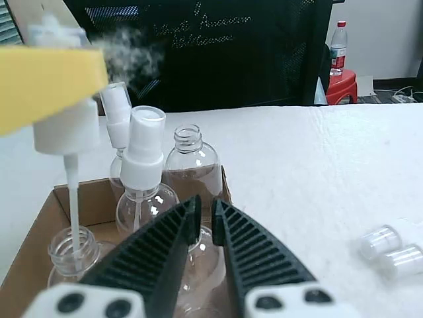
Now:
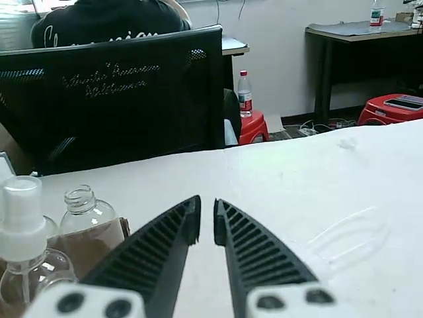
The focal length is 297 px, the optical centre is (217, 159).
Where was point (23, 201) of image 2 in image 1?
[148, 132]
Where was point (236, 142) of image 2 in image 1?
[325, 102]
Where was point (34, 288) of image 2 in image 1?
[144, 217]
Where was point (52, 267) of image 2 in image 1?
[161, 200]
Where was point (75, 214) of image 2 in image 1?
[182, 153]
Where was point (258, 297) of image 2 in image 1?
on the gripper
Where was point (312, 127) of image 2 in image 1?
[411, 95]
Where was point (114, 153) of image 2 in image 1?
[199, 98]
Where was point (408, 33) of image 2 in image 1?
out of view
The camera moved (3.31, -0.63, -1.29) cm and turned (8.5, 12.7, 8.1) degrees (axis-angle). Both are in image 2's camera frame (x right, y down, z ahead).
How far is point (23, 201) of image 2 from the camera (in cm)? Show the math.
In image 1: (148, 132)
Lens distortion: small
Corrected for the turn = (148, 132) rotated by (-8.5, -12.7, -8.1) degrees = (73, 192)
Shift in x = 73 − 23 = 50 px
Pixels from centre = 73 − 217 = -144 px
Depth = (focal length × move right − pixels from centre × move ahead) / shift = (297 × 3.31 − (-144) × (-1.29)) / 50 = (983.07 − 185.76) / 50 = 797.31 / 50 = 15.9 cm
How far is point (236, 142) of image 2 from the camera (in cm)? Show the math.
In image 1: (325, 102)
Lens distortion: small
Corrected for the turn = (325, 102) rotated by (-8.5, -12.7, -8.1) degrees = (248, 139)
Shift in x = 248 − 236 = 12 px
Pixels from centre = 248 − 217 = 31 px
Depth = (focal length × move right − pixels from centre × move ahead) / shift = (297 × 3.31 − 31 × (-1.29)) / 12 = (983.07 − (-39.99)) / 12 = 1023.06 / 12 = 85.3 cm
